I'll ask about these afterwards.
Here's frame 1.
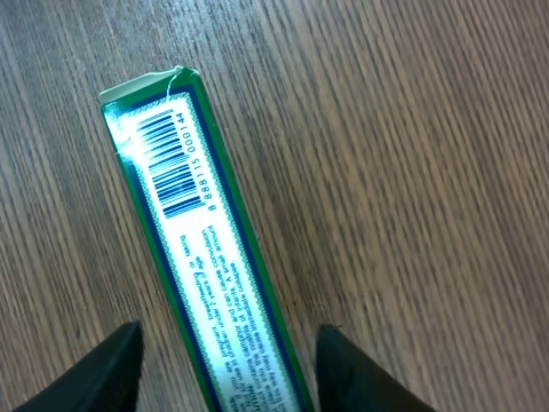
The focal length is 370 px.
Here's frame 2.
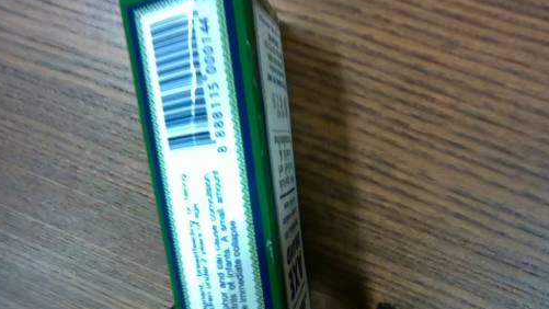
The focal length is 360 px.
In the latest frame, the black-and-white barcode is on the left.
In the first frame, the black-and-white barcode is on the left.
